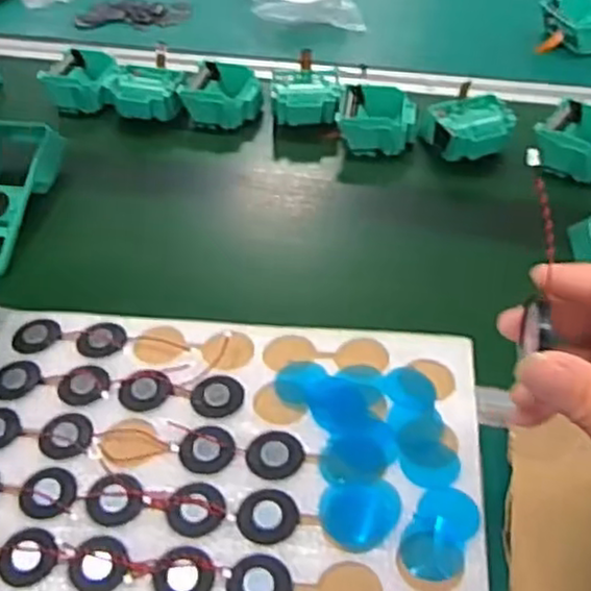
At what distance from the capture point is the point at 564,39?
3.003 feet

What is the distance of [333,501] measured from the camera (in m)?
0.393

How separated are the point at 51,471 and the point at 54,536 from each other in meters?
0.044

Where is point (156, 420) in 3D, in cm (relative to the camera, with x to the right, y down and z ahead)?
(-8.7, 7.9, 43.6)

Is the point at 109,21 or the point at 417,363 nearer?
the point at 417,363

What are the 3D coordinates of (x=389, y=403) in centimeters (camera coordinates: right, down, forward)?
(5.8, 6.8, 44.1)

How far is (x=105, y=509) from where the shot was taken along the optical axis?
0.396m

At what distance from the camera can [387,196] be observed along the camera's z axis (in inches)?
31.24

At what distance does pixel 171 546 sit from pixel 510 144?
1.857ft

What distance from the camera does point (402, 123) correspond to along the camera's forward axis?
76.6 cm

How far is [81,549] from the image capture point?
379 millimetres

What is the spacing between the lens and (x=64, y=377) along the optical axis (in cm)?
46.6

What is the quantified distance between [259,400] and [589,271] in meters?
0.228

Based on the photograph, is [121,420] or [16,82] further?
[16,82]

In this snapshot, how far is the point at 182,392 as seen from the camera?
0.453 m

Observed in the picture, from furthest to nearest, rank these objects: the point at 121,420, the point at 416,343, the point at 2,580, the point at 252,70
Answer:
the point at 252,70 > the point at 416,343 > the point at 121,420 > the point at 2,580

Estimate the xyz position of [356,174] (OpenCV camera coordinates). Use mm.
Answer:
(65, -129, 789)

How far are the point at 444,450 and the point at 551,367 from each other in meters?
0.172

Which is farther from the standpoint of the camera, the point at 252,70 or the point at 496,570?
the point at 252,70

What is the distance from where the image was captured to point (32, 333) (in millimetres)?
493

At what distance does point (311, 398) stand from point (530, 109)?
0.467 meters

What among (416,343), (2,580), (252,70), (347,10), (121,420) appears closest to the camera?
(2,580)
